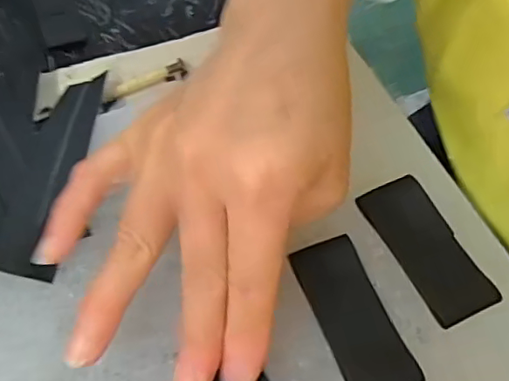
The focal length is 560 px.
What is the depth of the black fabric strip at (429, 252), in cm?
22.7
